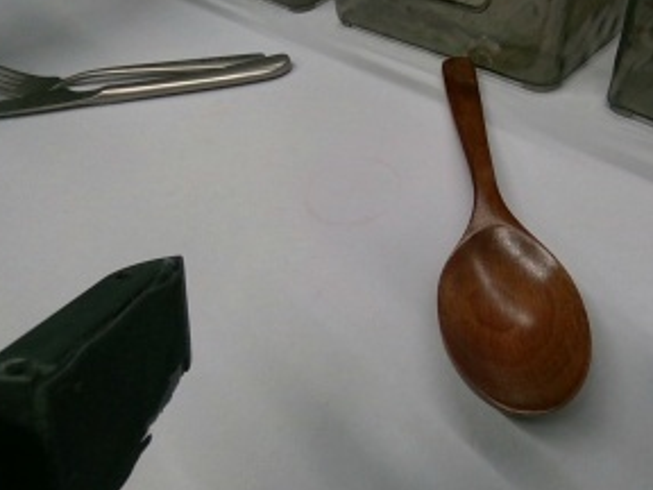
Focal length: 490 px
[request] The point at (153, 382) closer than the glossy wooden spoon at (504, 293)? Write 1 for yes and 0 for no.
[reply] 1
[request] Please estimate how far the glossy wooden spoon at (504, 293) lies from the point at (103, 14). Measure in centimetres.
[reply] It comes to 38.4 centimetres.
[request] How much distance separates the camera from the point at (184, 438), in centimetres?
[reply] 14.6 centimetres from the camera.
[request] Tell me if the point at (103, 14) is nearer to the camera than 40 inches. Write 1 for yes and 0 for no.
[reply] 1
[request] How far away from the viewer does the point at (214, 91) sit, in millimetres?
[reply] 275 millimetres or so.
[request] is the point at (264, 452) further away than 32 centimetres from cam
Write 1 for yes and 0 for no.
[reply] 0
